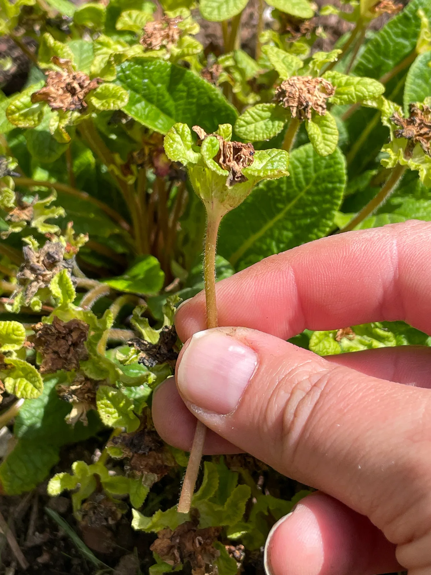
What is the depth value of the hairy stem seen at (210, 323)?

152 mm

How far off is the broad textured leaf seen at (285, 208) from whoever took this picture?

201 mm

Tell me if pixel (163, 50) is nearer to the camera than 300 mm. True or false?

True

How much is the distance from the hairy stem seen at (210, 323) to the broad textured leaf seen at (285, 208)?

59 mm

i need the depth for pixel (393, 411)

137 mm

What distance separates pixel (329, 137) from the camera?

172 mm

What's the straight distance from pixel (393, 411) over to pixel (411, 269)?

44 mm

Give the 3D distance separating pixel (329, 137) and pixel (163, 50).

46 mm

